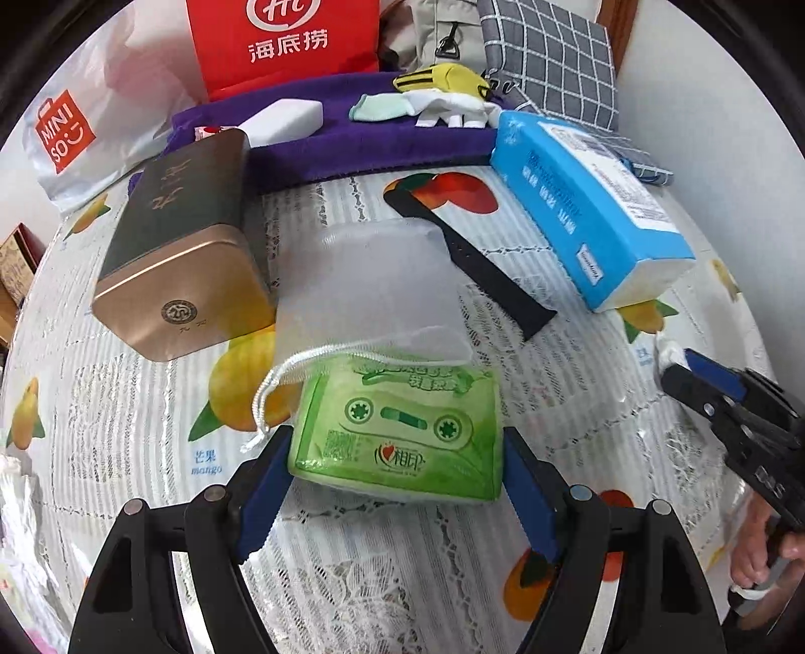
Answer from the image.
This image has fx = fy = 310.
### So how far away from us is the white sponge seen at (289, 118) in this picture?
[a] 9.7 centimeters
[b] 19.6 centimeters
b

### will need to grip the green tissue pack, how wide is it
[a] 18.8 centimeters
[b] 4.6 centimeters
[c] 9.3 centimeters
b

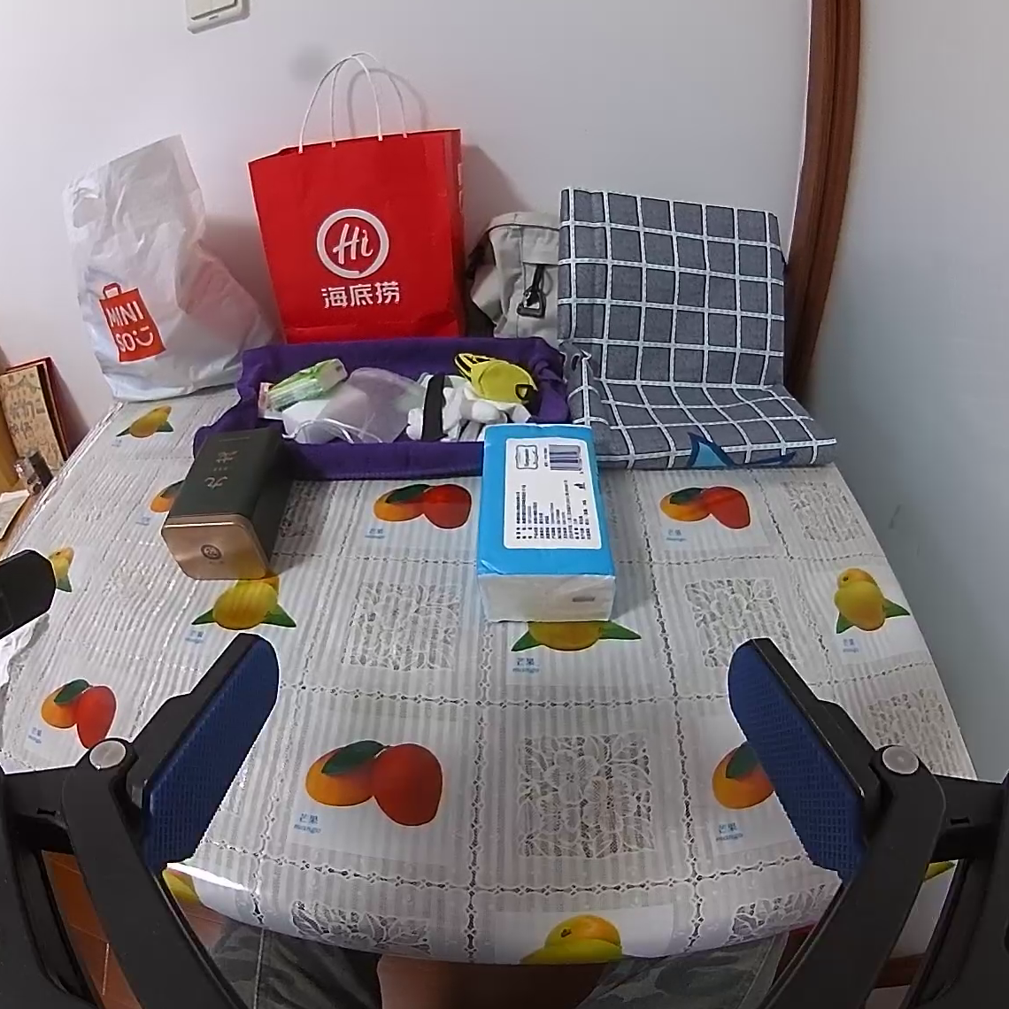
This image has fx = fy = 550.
### So how far away from us is the blue tissue pack in this picture?
[a] 10.8 centimeters
[b] 64.3 centimeters
[c] 35.5 centimeters
[d] 19.6 centimeters
c

### will need to grip the blue tissue pack, how wide is it
[a] 15.8 centimeters
[b] 8.8 centimeters
b

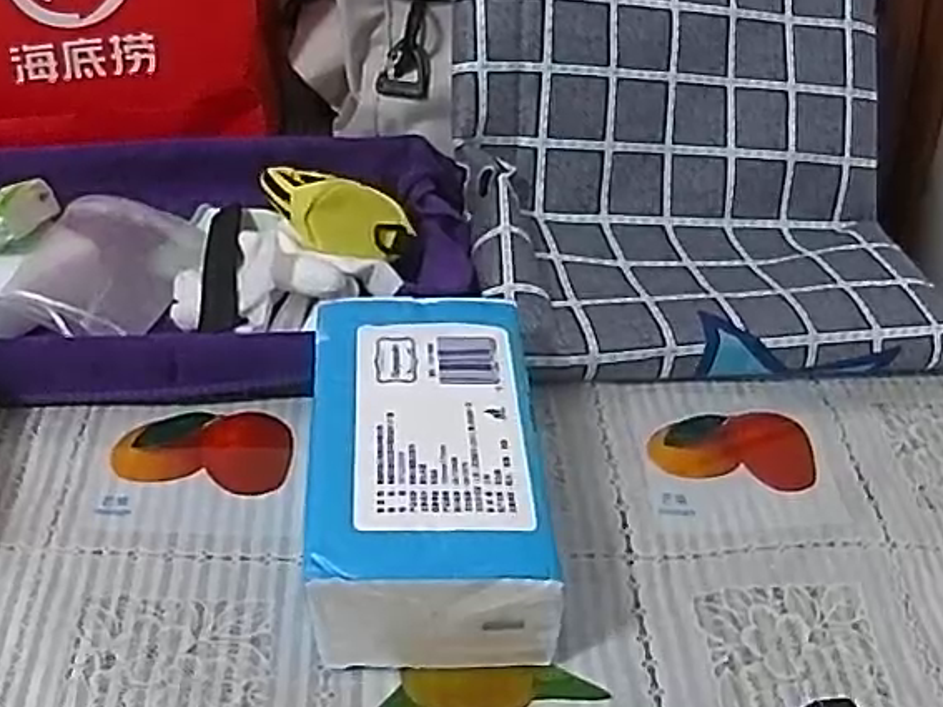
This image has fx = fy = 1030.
### So how far away from us is the purple tray in this picture?
[a] 34.4 centimeters
[b] 115.5 centimeters
[c] 18.8 centimeters
[d] 63.1 centimeters
d

